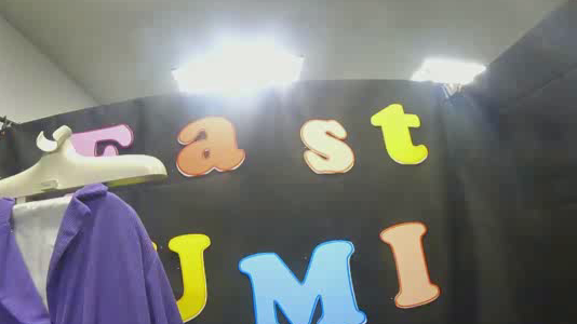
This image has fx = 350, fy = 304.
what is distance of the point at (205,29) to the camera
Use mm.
2610
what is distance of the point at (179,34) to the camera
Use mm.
2592
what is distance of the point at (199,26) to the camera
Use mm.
2551
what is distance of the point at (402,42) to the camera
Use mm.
2997
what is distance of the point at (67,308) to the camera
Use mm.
385
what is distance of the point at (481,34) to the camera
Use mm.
2780
